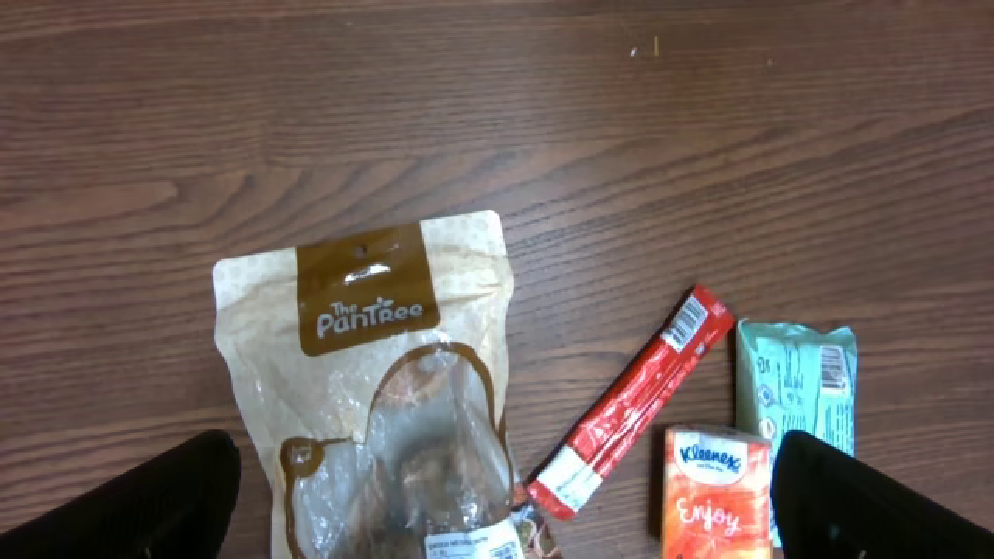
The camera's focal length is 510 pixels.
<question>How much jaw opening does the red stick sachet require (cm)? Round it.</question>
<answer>About 3 centimeters.</answer>
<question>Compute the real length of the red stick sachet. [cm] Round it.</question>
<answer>About 16 centimeters.</answer>
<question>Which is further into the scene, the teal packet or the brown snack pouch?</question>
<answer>The teal packet.</answer>
